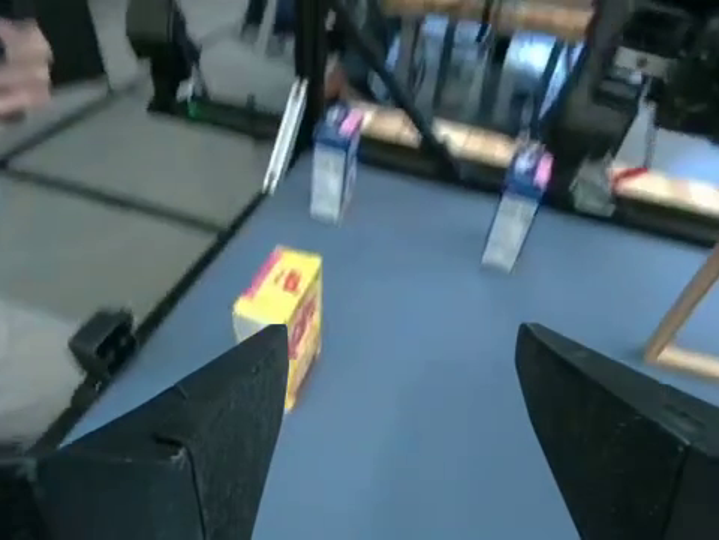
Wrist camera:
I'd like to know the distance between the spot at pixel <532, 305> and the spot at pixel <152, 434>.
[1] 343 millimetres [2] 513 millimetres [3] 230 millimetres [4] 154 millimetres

2

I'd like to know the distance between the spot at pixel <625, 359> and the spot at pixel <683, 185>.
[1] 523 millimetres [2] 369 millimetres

2

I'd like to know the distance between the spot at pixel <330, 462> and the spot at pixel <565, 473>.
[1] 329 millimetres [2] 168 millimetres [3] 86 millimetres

1

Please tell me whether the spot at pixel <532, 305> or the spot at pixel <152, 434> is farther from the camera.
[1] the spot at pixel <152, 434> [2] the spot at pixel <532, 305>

2

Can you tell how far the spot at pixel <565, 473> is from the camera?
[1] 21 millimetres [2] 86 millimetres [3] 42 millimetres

2

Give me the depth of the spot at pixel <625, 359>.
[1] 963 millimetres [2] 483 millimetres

2

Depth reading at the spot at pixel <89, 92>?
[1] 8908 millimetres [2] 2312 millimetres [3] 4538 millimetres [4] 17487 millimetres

2

